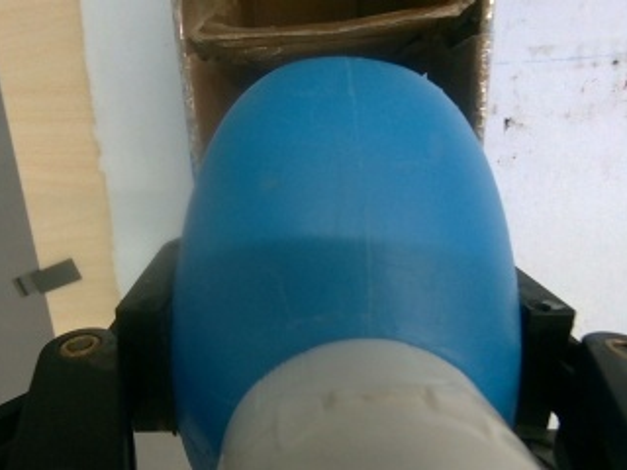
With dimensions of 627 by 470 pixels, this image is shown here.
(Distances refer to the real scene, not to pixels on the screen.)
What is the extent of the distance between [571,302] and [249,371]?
35.3 cm

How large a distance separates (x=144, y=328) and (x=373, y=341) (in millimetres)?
40

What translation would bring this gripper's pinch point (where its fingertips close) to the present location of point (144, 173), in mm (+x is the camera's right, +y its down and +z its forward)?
(-132, -54, 204)

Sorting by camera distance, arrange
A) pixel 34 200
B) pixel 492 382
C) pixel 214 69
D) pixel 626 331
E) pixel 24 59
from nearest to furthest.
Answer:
pixel 492 382
pixel 214 69
pixel 24 59
pixel 34 200
pixel 626 331

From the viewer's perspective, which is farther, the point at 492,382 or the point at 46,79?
the point at 46,79

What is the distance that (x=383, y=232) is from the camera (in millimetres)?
70

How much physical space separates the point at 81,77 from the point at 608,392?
1.144ft

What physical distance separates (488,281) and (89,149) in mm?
323

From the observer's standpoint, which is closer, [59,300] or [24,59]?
[24,59]

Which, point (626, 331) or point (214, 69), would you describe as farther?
point (626, 331)

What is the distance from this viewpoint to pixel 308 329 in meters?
0.07

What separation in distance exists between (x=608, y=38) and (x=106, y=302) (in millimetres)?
424

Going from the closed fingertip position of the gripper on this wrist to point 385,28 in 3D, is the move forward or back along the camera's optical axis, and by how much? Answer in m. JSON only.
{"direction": "forward", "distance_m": 0.037}

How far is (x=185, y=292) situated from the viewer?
7.4cm

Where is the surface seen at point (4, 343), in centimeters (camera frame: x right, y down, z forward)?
(-78.1, 27.6, 100.2)

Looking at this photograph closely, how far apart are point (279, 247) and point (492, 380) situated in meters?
0.04

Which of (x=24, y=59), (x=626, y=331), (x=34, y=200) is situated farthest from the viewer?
(x=626, y=331)

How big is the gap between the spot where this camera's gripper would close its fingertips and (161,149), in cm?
24.1

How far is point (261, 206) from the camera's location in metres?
0.07

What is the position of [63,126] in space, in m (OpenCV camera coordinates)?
(-0.193, -0.084, 0.310)

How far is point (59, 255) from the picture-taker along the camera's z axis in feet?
1.12

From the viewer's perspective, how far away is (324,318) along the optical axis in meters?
0.07

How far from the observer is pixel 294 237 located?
0.07 m

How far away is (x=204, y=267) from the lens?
72mm

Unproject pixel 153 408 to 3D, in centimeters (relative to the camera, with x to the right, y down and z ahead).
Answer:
(-2.9, 3.2, 7.6)

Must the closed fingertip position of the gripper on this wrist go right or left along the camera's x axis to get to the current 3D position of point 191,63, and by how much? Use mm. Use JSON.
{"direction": "left", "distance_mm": 42}

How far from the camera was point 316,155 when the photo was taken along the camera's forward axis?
73 millimetres
